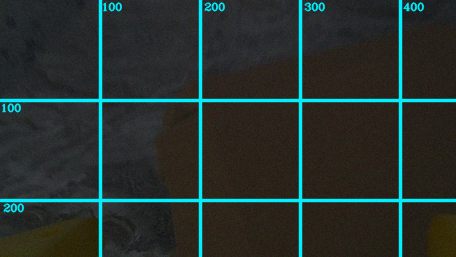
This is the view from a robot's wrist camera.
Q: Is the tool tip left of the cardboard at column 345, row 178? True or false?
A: True
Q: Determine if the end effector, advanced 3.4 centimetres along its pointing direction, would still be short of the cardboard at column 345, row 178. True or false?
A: True
